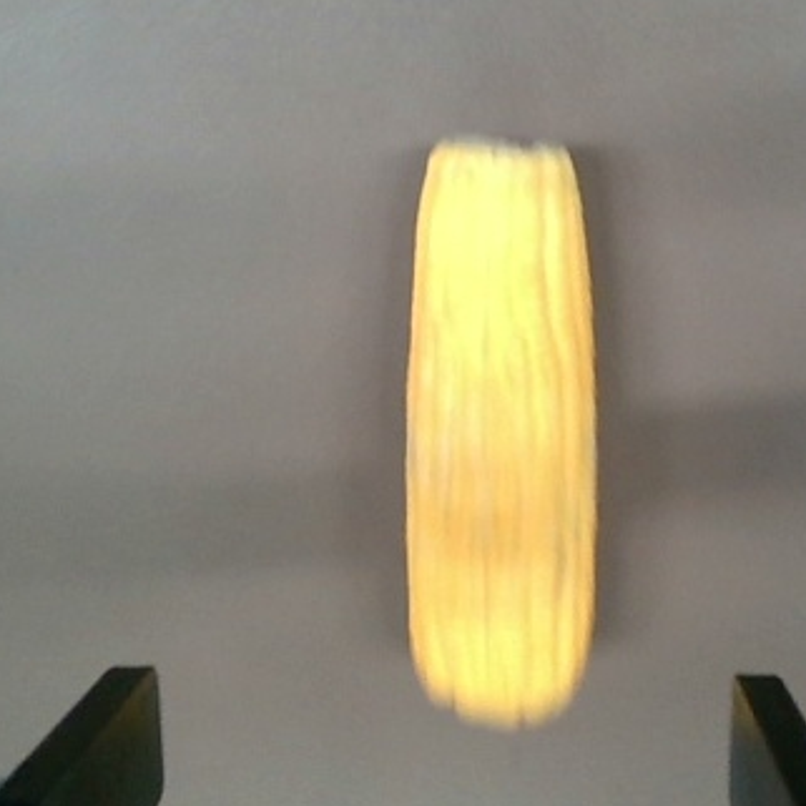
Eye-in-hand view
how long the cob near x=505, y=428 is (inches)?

6.2 inches.

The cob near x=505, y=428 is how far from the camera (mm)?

238 millimeters.

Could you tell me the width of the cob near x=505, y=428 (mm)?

48 millimeters.

